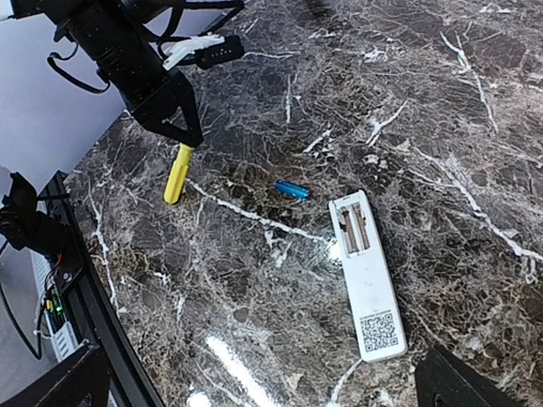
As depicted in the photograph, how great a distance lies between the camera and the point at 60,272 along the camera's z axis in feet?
1.633

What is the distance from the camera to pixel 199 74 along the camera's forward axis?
1.937 ft

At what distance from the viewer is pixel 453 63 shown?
366 mm

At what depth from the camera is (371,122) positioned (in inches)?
15.05

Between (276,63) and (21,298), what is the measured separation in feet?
1.921

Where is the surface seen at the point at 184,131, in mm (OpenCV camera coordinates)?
(-100, -83, 409)

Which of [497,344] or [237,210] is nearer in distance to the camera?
[497,344]

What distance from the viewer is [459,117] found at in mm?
334

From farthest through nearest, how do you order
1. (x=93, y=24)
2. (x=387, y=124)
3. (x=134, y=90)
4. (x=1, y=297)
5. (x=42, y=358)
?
(x=1, y=297)
(x=42, y=358)
(x=387, y=124)
(x=134, y=90)
(x=93, y=24)

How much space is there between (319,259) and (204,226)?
0.151m

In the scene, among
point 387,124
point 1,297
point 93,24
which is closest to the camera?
point 93,24

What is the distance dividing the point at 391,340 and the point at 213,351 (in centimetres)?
17.4

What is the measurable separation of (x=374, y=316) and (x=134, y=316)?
28.0 cm

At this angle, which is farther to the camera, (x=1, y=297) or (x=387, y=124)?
(x=1, y=297)

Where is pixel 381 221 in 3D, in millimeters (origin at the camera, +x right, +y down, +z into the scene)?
(101, 17, 326)

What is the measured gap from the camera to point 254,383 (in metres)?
0.304

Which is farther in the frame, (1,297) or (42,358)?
(1,297)

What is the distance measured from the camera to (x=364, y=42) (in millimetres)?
446

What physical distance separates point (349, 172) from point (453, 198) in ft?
0.356

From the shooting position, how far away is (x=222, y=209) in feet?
1.379

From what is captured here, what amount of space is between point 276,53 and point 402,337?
1.417 ft

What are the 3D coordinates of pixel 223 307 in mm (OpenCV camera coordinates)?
(-48, 105, 358)

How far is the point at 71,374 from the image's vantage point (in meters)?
0.074
